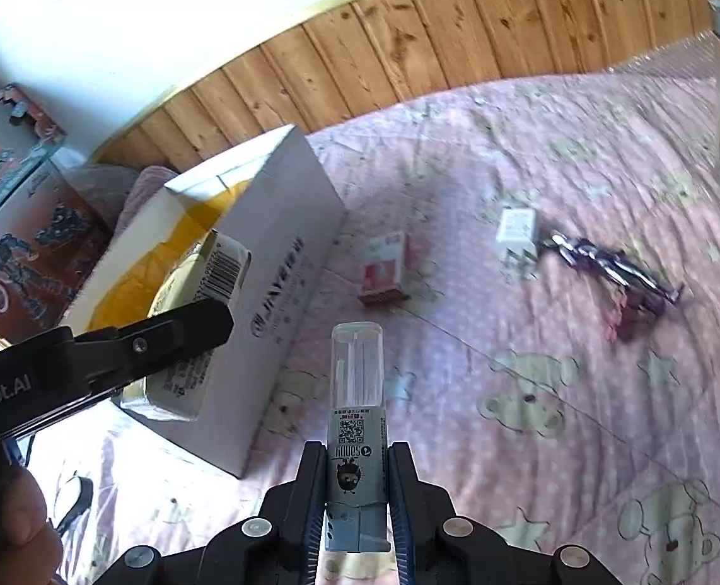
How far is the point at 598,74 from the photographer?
46.2 cm

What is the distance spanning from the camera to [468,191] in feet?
1.214

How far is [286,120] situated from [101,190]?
545 mm

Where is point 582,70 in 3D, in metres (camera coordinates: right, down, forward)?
(0.353, -0.377, 0.478)

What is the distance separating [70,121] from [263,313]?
3.132ft

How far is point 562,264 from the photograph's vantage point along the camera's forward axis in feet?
0.855

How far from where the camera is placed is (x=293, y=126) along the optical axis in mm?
357

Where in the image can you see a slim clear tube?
(357, 424)

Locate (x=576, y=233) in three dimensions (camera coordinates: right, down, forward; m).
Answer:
(0.173, -0.053, 0.276)

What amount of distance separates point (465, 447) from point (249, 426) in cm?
15.8

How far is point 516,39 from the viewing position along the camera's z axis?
480 mm

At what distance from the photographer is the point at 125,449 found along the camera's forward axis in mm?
327

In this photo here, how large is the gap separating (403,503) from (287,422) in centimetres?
20.3

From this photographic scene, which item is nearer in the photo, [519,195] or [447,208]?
[519,195]

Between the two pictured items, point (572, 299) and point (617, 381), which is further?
point (572, 299)

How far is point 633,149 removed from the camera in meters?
0.317

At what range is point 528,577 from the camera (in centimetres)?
5.6

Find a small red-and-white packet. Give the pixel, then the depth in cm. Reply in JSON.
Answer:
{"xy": [387, 270], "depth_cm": 31.3}

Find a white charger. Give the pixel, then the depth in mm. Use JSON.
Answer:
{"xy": [517, 230], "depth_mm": 278}
